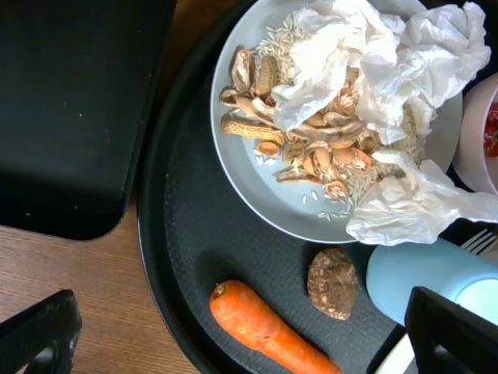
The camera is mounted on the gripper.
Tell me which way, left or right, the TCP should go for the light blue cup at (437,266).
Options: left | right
right
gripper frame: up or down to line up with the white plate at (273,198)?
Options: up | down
down
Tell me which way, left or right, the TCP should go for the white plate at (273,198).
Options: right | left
right
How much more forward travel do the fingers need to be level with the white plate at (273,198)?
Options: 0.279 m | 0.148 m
0.148 m
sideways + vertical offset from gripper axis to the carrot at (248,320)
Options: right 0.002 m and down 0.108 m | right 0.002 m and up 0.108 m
right 0.002 m and down 0.108 m
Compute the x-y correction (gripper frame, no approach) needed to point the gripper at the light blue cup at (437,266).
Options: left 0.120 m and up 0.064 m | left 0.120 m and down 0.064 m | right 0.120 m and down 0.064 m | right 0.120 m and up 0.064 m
right 0.120 m and down 0.064 m
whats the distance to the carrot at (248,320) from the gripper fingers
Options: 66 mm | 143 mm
143 mm
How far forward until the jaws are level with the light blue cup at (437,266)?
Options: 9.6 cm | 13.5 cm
9.6 cm
